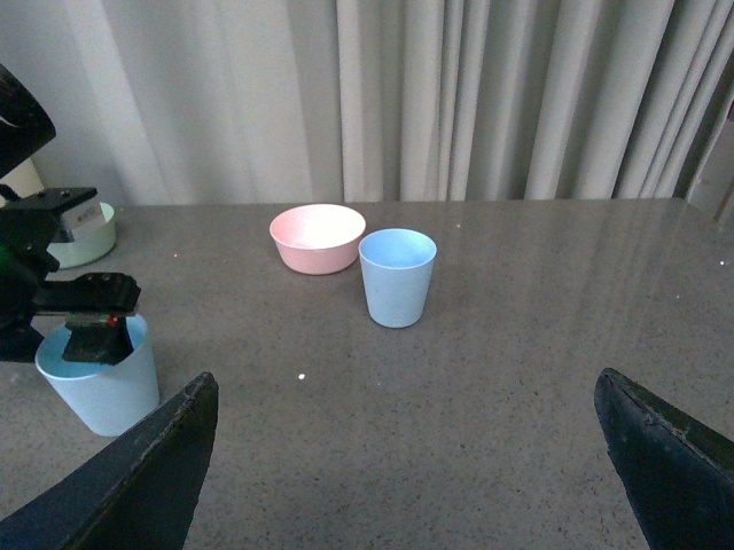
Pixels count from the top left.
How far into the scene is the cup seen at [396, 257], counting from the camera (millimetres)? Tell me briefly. The cup seen at [396, 257] has a depth from the camera of 497 mm.
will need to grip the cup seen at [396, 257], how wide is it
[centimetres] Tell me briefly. The physical width of the cup seen at [396, 257] comes out to 6.6 cm.
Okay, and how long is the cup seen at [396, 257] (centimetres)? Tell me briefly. The length of the cup seen at [396, 257] is about 10.6 cm.
